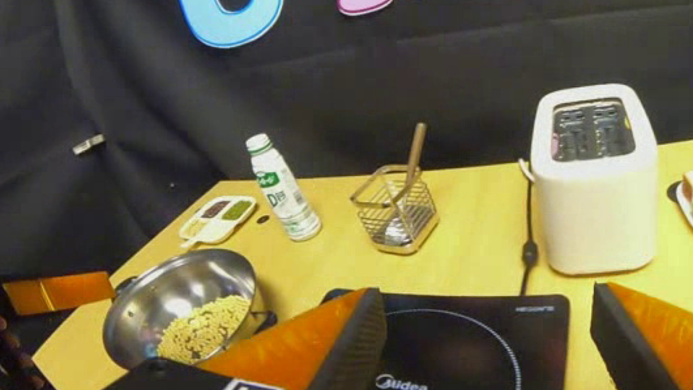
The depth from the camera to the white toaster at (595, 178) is 0.343 meters.
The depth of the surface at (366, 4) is 0.762 meters.
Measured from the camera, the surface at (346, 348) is 0.120 meters away.
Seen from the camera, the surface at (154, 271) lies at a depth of 0.618 meters.
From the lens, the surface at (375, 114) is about 0.901 meters away.
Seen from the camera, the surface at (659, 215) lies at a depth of 0.430 meters.
